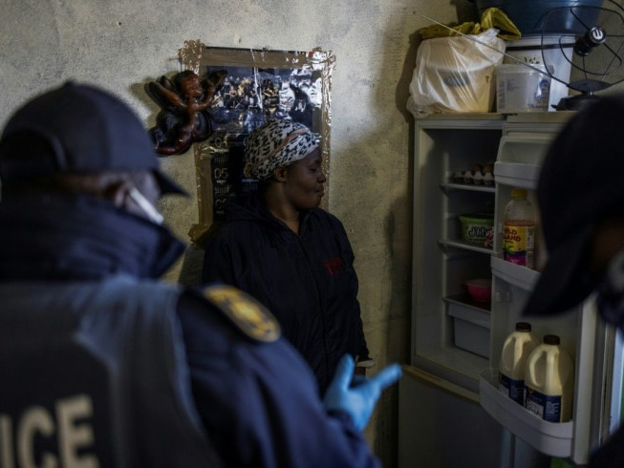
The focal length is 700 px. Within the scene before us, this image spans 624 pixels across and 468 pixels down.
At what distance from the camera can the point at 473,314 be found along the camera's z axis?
2.74m

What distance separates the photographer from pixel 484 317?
2684 millimetres

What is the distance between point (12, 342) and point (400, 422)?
2248mm

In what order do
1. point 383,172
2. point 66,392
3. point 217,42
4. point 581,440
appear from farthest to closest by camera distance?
1. point 383,172
2. point 217,42
3. point 581,440
4. point 66,392

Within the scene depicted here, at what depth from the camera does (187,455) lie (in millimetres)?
830

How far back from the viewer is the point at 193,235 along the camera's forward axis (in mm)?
2371

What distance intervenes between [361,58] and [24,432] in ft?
6.82

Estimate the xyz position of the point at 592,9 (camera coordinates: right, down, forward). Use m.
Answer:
(0.98, -0.78, 2.43)

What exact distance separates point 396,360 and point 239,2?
1.57 m

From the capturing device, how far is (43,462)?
84cm

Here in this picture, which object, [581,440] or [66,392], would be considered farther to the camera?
[581,440]

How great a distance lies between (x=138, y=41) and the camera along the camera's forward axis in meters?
2.17

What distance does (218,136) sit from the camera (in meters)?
2.36

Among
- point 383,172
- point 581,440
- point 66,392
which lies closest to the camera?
point 66,392

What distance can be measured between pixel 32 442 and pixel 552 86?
212 centimetres

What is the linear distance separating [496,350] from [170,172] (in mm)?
1216

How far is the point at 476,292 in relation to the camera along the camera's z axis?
2745 mm

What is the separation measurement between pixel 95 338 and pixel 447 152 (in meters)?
2.16

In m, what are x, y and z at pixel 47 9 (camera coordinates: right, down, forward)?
(-0.77, -0.65, 2.02)

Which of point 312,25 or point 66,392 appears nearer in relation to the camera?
point 66,392

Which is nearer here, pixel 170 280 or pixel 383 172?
pixel 170 280

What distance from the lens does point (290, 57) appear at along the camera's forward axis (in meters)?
2.46

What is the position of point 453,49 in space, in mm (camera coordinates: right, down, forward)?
(512, -670, 2526)
